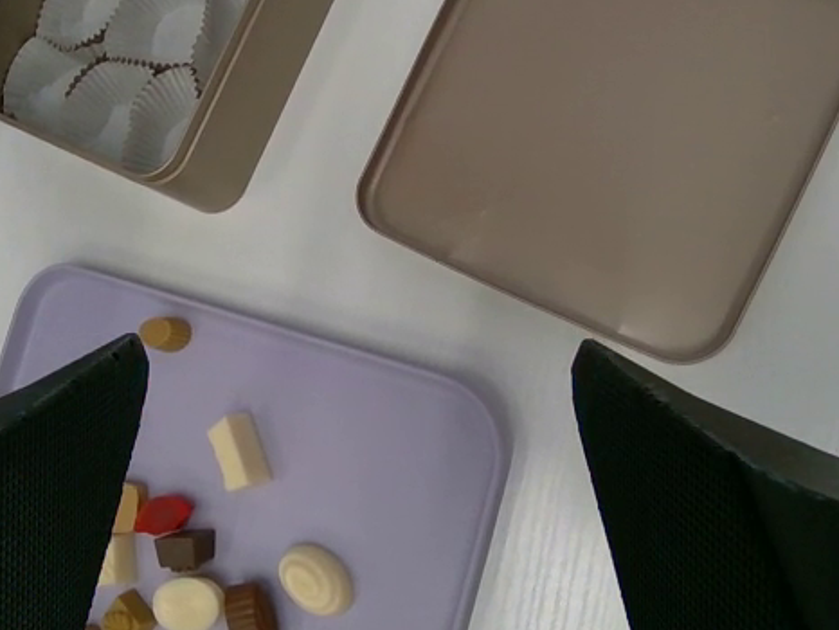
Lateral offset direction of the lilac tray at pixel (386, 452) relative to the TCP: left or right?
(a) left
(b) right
(b) right

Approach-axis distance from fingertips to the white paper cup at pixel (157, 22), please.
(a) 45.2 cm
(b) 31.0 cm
(b) 31.0 cm

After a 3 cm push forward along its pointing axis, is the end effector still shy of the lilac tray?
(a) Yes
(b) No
(a) Yes

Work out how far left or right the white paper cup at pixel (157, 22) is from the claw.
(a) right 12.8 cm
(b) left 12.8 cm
(b) left 12.8 cm

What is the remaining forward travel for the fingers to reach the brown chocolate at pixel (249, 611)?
0.5 cm

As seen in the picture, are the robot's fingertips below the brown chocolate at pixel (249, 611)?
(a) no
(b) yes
(a) no

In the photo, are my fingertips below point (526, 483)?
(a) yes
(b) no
(b) no

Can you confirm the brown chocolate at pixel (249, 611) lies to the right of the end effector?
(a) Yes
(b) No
(b) No

